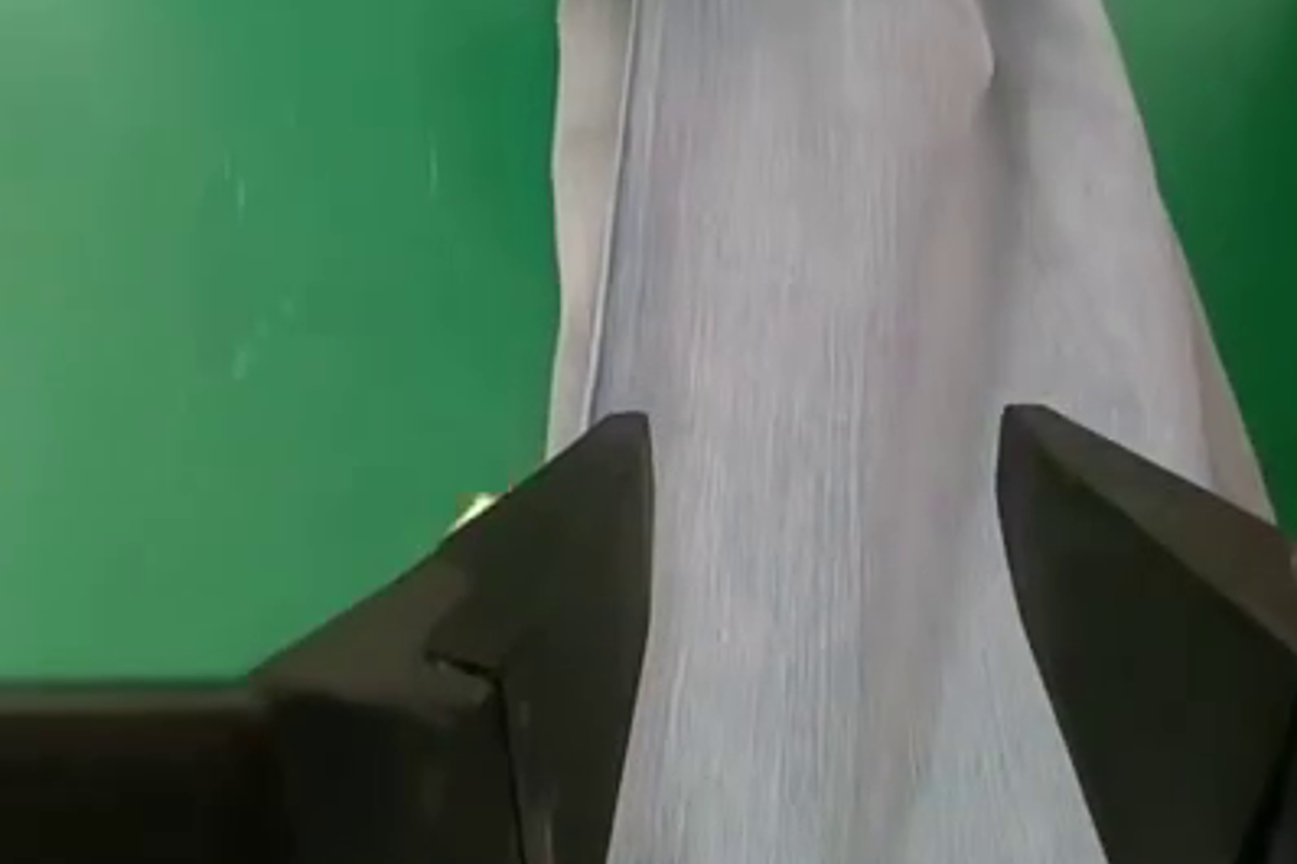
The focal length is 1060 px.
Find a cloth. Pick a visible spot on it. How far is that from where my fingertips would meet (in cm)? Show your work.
Where the fingertips would meet: at (824, 481), depth ≈ 10.9 cm
Cloth: at (871, 262), depth ≈ 27.7 cm
Ahead = object depth − fingertip depth = 27.7 − 10.9 = 16.8 cm
Right of the fingertips ≈ 2.9 cm
Down from the fingertips ≈ -2.8 cm
Total distance = √(ahead² + right² + down²) = √(16.8² + 2.9² + (-2.8)²) = 17.3 cm
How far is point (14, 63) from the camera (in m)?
0.308
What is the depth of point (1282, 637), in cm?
6.1
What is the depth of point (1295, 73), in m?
0.329
